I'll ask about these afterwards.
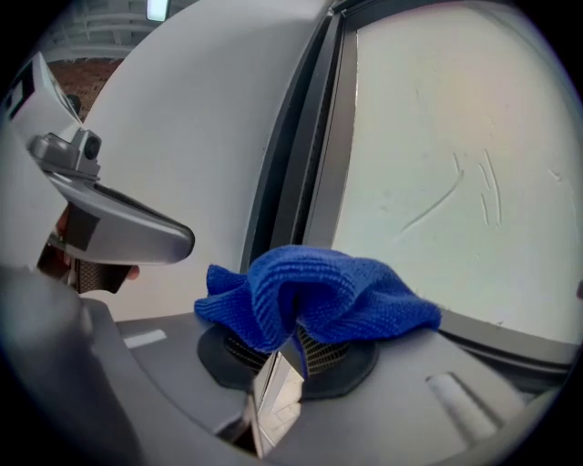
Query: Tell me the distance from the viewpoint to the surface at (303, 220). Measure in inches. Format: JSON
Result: {"answer_in": 5.7}
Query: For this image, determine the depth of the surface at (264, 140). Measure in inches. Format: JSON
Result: {"answer_in": 7.7}
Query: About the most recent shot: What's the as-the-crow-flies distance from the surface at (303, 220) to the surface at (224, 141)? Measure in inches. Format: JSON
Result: {"answer_in": 6.5}
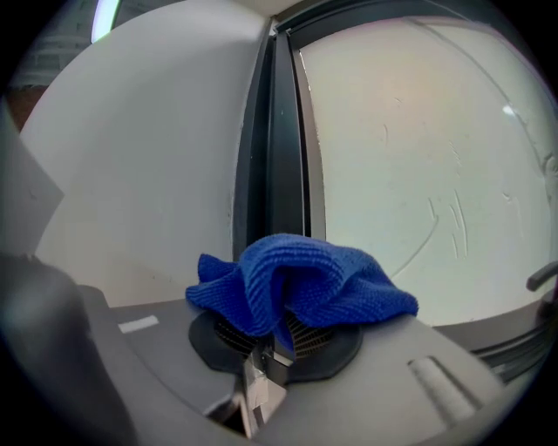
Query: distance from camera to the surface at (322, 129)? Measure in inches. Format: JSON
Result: {"answer_in": 7.9}
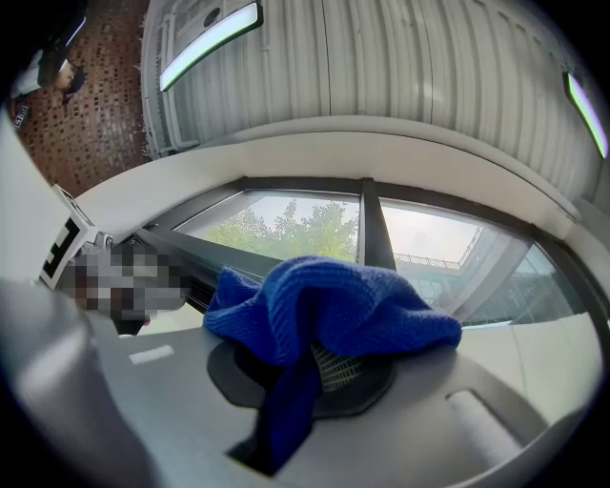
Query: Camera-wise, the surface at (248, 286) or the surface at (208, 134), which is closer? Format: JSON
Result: {"answer": "surface at (248, 286)"}
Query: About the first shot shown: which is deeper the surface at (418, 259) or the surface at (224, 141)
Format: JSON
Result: {"answer": "surface at (224, 141)"}
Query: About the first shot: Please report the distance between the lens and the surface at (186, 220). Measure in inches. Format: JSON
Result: {"answer_in": 6.6}
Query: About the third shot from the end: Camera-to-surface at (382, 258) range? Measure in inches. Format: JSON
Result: {"answer_in": 5.6}
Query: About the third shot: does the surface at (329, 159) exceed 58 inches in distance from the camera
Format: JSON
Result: {"answer": false}
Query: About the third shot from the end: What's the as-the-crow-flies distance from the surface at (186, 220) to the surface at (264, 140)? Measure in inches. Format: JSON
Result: {"answer_in": 6.7}
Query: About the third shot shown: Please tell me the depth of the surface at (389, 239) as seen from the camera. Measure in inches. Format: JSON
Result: {"answer_in": 12.9}
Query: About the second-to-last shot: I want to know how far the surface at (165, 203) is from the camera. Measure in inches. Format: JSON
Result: {"answer_in": 4.5}
